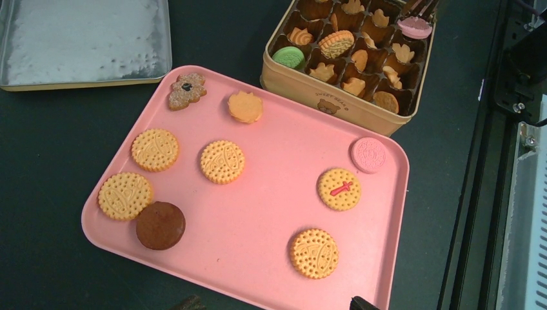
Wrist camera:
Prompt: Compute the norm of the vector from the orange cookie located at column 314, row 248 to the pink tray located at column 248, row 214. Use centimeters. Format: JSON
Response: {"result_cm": 7.5}

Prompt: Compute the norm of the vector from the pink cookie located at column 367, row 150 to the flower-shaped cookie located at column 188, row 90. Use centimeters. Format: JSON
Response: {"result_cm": 22.1}

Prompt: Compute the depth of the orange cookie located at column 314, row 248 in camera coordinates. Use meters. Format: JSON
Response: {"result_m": 0.278}

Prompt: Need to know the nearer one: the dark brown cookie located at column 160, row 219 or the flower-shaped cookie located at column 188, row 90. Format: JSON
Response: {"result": "dark brown cookie"}

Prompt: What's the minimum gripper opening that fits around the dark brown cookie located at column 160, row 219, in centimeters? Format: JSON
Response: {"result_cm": 4.4}

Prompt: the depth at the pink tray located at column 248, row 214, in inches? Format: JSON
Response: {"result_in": 11.4}

